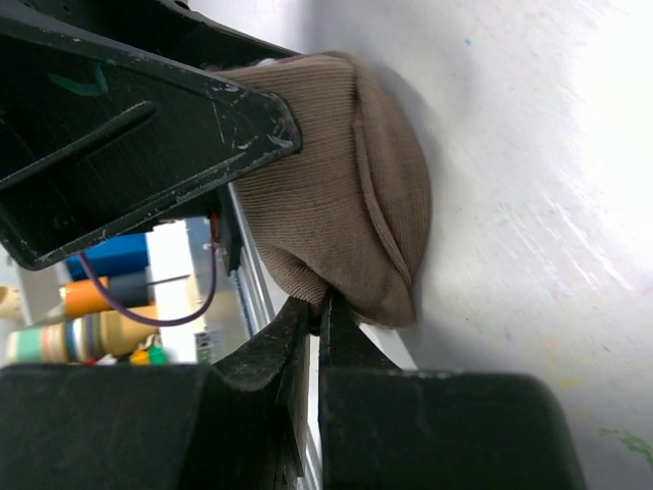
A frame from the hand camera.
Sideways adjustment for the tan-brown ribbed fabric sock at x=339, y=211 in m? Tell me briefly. Should be 0.007 meters right.
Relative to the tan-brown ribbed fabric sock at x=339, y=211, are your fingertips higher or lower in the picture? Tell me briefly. The fingertips are lower in the picture.
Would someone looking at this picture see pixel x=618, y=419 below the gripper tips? Yes.
